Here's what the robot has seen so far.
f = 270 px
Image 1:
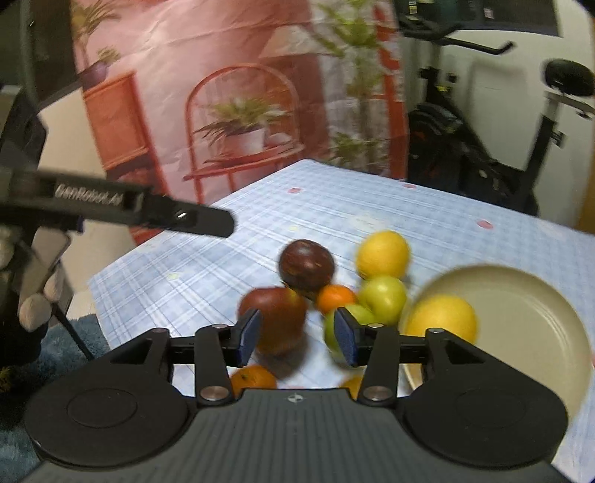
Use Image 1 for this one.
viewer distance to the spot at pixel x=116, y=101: 69.6 centimeters
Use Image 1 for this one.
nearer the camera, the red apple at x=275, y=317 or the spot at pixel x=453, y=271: the red apple at x=275, y=317
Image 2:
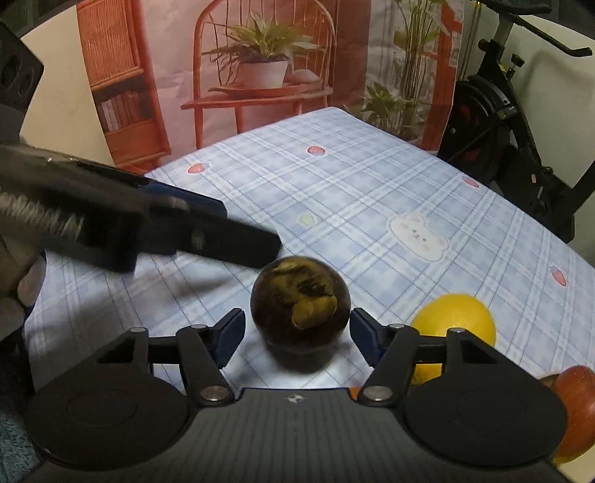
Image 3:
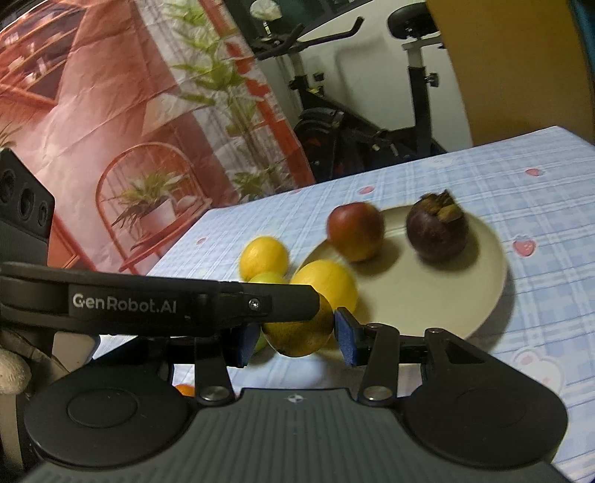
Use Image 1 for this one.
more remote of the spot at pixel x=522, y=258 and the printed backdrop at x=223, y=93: the printed backdrop at x=223, y=93
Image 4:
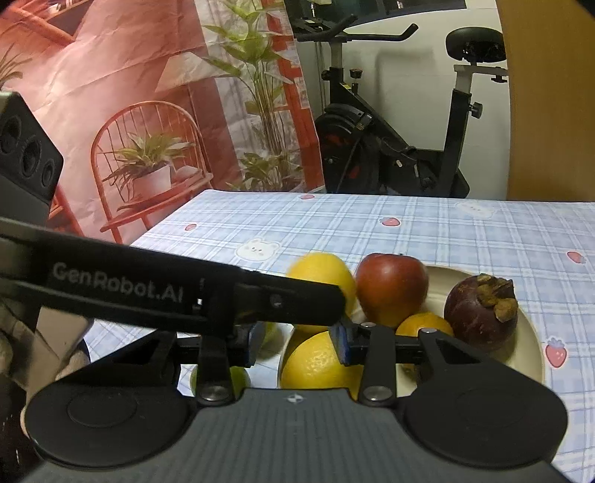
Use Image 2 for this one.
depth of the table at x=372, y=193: 29.1 centimeters
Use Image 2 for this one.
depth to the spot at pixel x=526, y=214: 27.3 centimeters
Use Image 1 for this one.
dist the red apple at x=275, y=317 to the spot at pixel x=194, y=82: 88.2 centimeters
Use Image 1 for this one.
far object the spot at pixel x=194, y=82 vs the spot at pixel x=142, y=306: the spot at pixel x=194, y=82
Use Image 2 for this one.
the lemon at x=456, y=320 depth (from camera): 12.4 centimeters
